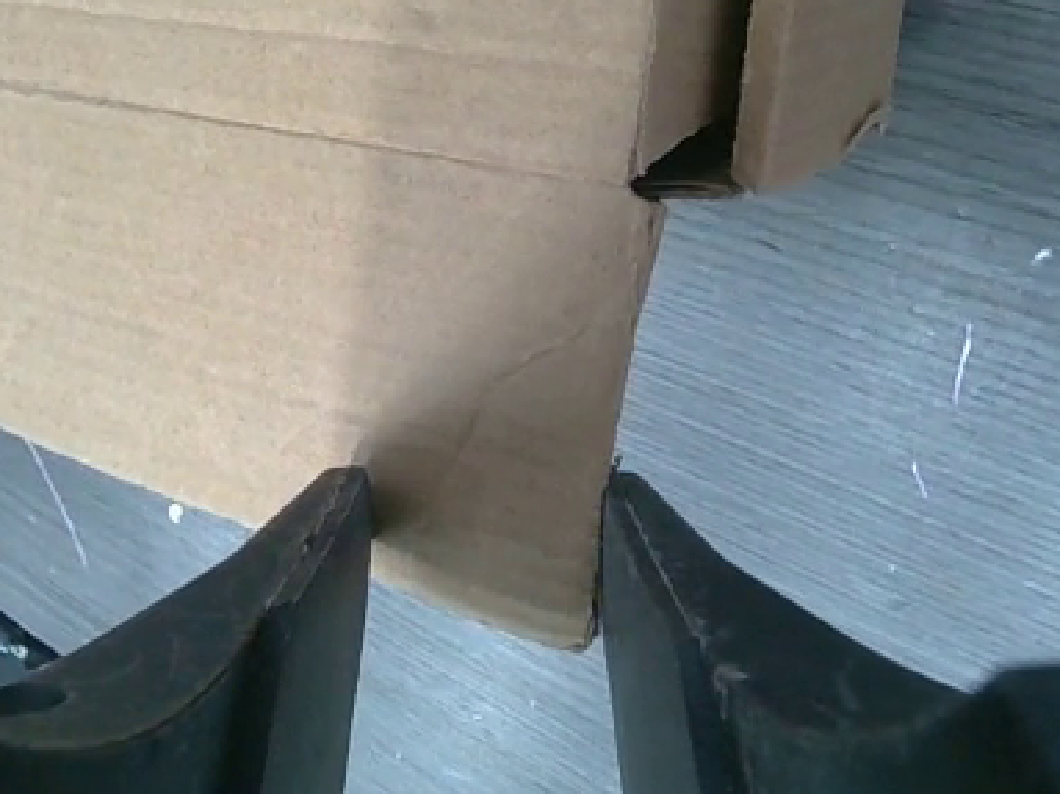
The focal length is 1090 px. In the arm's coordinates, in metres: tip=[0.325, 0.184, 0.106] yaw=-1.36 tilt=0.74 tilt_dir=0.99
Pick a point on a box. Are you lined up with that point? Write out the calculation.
Box: at (200, 76)
Going straight down, the gripper lands at: (473, 482)
Error right in the image ≈ -0.041 m
Error up in the image ≈ 0.053 m
Image right, in the arm's axes = (cos(yaw), sin(yaw)) = (cos(-1.36), sin(-1.36)) = (0.209, -0.978)
Image up, in the arm's axes = (-sin(yaw), cos(yaw)) = (0.978, 0.209)
Move = error right × image right + error up × image up = -0.041 × (0.209, -0.978) + 0.053 × (0.978, 0.209) = (0.043, 0.051) m
Target = tip + move = (0.325, 0.184) + (0.043, 0.051) = (0.368, 0.235) m
Distance to move = √(0.043² + 0.051²) = 0.067 m
Lined up (within 0.02 m)? 0.067 ≥ 0.02, so no
